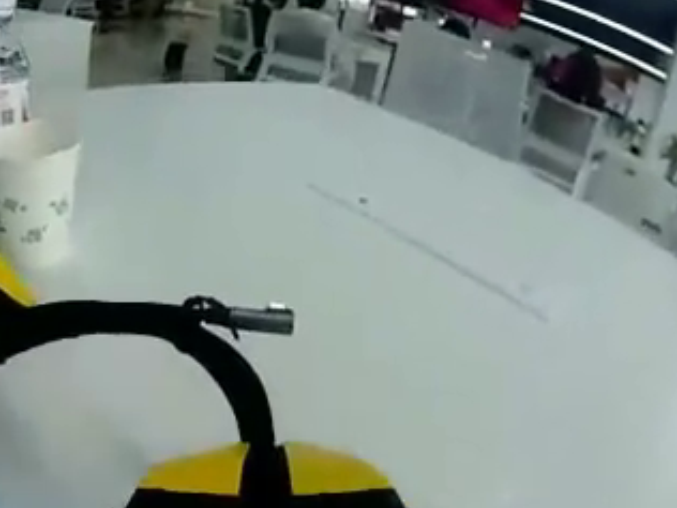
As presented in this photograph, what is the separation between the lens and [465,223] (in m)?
0.535

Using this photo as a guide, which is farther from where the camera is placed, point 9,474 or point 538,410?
point 538,410

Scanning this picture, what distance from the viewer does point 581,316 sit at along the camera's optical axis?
0.419m

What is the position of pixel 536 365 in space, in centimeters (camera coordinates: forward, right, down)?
(32.6, 15.7, 8.6)

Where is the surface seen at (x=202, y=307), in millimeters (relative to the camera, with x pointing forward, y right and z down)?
(160, -49, 20)

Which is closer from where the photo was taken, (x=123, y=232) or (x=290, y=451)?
(x=290, y=451)

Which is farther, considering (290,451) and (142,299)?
(142,299)

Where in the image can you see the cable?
[80, 320]

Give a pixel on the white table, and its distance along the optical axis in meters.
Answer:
(495, 344), 0.337 meters

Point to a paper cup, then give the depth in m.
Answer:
[28,189], 0.221 m

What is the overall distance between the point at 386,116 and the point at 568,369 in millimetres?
765

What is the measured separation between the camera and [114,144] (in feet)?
1.540

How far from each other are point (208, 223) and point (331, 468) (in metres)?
0.307

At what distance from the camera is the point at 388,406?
0.832 feet

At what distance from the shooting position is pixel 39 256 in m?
0.248

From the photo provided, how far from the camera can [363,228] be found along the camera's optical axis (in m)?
0.445

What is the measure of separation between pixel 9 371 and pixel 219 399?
11.4cm

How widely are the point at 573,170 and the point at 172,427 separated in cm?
270.8

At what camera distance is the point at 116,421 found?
0.619ft

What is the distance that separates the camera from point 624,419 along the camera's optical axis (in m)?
0.293
